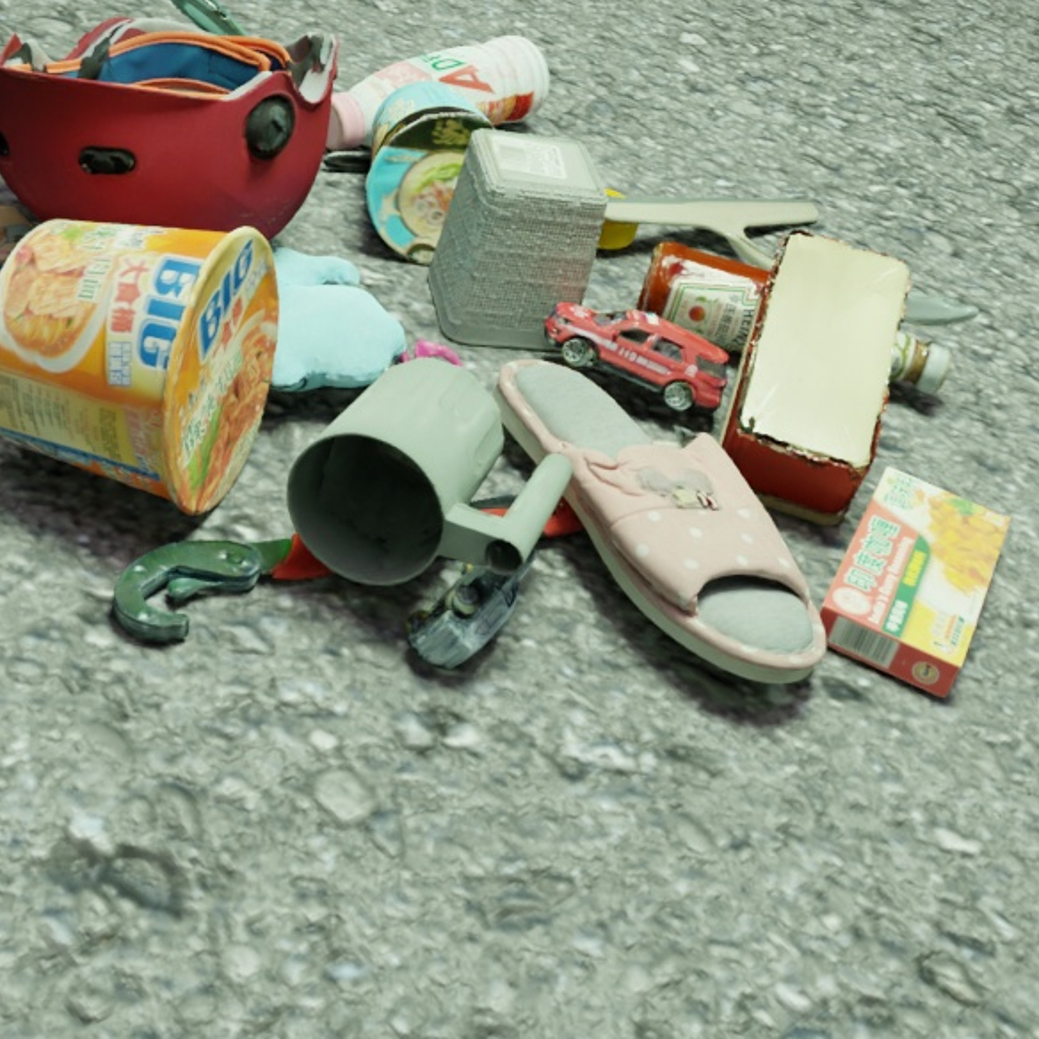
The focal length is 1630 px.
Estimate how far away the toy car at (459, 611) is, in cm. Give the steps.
Opposite edges: (423, 662), (525, 567)
Actual span ≈ 7.0 cm
Span in pixels = √((525 - 423)² + (662 - 567)²) = 139 px
Depth = focal length × actual span / span in pixels = 1630 × 7.0 / 139 = 82.1 cm
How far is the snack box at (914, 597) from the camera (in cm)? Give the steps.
Opposite edges: (955, 494), (875, 669)
Actual span ≈ 10.8 cm
Span in pixels = √((955 - 875)² + (669 - 494)²) = 192 px
Depth = focal length × actual span / span in pixels = 1630 × 10.8 / 192 = 91.7 cm
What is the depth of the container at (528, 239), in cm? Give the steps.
Opposite edges: (548, 136), (489, 347)
Actual span ≈ 14.1 cm
Span in pixels = √((548 - 489)² + (347 - 136)²) = 219 px
Depth = focal length × actual span / span in pixels = 1630 × 14.1 / 219 = 104.9 cm
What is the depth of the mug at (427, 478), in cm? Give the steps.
Opposite edges: (492, 397), (333, 573)
Actual span ≈ 12.0 cm
Span in pixels = √((492 - 333)² + (573 - 397)²) = 237 px
Depth = focal length × actual span / span in pixels = 1630 × 12.0 / 237 = 82.5 cm
